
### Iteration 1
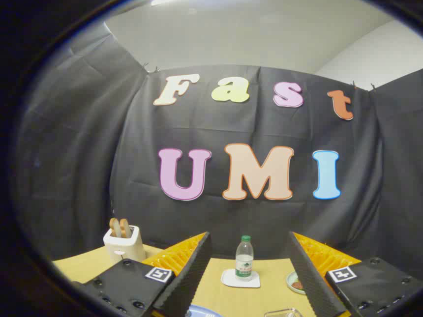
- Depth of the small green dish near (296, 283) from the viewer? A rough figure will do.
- Approximately 13 in
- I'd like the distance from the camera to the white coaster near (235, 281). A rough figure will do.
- Approximately 16 in

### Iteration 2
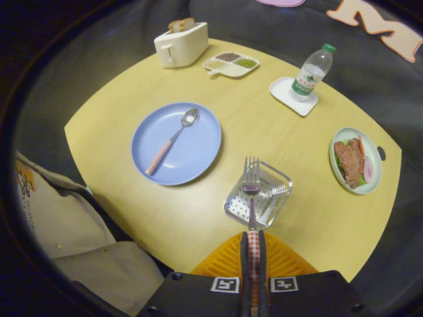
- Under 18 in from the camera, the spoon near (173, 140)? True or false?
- True
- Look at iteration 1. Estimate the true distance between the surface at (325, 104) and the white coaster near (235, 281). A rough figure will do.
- Approximately 44 in
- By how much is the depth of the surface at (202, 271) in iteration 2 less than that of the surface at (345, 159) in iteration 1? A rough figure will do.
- 22 in
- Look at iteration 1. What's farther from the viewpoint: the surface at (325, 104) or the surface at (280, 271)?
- The surface at (325, 104)
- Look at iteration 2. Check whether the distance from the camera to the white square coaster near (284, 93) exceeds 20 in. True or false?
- False
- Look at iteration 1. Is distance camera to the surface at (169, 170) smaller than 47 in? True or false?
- True
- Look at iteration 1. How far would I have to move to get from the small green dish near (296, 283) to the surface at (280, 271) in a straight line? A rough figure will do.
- Approximately 5 in
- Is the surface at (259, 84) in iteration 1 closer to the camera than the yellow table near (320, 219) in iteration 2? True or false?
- False
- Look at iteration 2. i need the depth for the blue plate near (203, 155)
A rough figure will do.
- Approximately 13 in
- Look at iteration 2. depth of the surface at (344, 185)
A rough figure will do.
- Approximately 11 in
